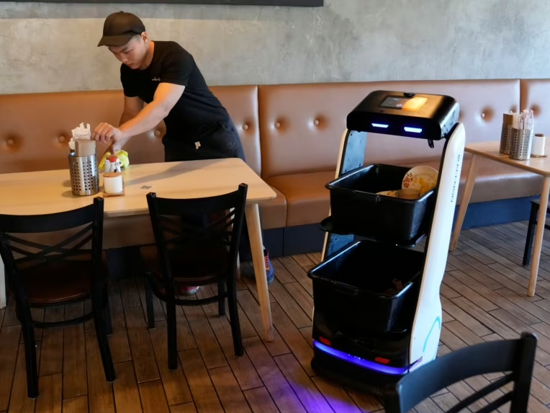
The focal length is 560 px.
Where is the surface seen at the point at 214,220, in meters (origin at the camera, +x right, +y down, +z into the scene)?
(-0.30, 0.07, 2.82)

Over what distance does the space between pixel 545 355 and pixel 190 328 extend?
1.67 m

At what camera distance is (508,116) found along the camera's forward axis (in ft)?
10.4

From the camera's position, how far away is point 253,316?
2.88 meters

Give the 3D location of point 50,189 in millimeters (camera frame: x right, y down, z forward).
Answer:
(-984, -76, 2482)

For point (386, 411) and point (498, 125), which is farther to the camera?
point (498, 125)

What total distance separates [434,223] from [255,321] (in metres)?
1.19

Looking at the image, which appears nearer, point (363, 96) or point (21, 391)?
point (21, 391)

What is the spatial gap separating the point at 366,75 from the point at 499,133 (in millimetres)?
1127

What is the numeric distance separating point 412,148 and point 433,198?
2.11 metres

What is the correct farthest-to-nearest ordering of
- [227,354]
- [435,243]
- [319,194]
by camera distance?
[319,194] → [227,354] → [435,243]

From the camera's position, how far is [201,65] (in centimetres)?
367

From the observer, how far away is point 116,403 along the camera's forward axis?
2.24 metres

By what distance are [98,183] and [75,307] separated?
916 millimetres

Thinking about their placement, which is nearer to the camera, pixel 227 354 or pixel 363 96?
pixel 227 354

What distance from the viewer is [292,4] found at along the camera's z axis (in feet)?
12.1

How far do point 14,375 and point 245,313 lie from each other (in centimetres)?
109

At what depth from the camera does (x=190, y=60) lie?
2.73 meters

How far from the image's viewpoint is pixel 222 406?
2.22m

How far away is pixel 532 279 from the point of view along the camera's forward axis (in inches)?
119

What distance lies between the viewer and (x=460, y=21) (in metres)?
4.18

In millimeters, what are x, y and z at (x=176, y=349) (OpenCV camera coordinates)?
(-431, 629, 2466)

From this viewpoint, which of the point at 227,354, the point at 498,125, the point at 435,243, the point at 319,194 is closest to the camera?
the point at 435,243
